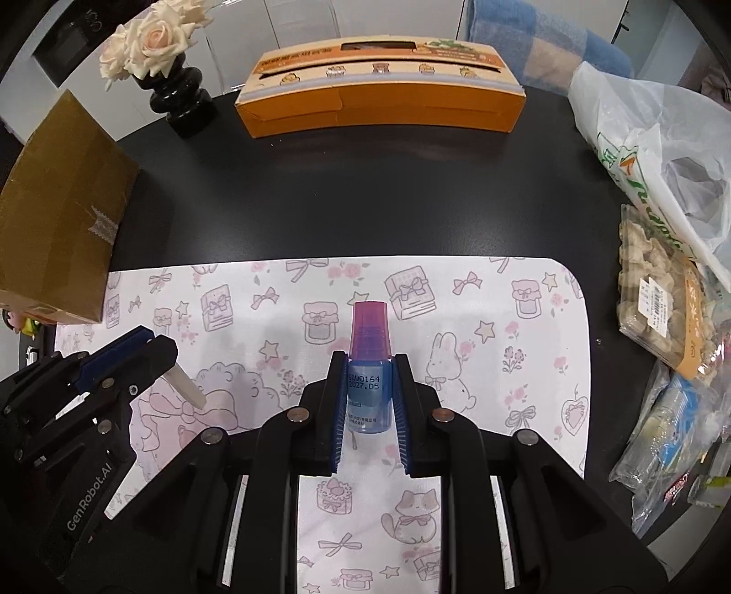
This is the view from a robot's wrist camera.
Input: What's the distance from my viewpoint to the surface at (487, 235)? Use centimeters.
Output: 25.0 centimetres
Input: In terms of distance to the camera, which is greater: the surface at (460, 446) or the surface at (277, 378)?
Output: The surface at (277, 378)
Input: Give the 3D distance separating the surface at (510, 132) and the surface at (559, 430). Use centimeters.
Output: 34.5 centimetres
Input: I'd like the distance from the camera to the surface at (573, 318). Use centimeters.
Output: 22.0 centimetres
